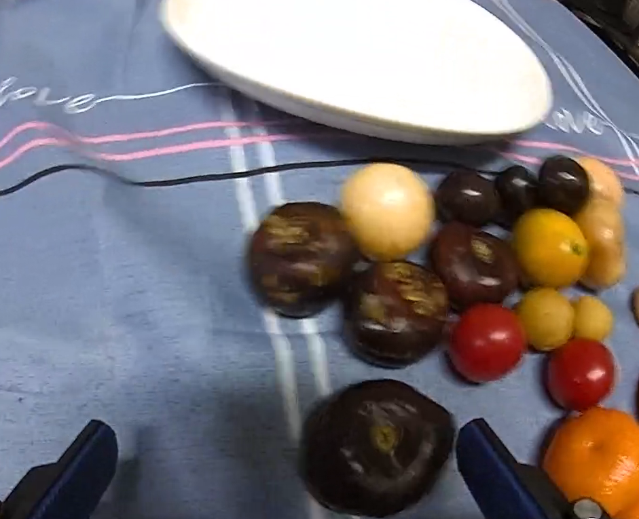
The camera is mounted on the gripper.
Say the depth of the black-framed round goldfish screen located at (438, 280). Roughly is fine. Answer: I can't answer that: there isn't a black-framed round goldfish screen in the photo.
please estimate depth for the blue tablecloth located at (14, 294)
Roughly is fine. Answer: 13 centimeters.
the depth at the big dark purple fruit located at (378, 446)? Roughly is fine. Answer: 11 centimeters.
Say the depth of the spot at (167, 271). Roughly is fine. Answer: 15 centimeters.
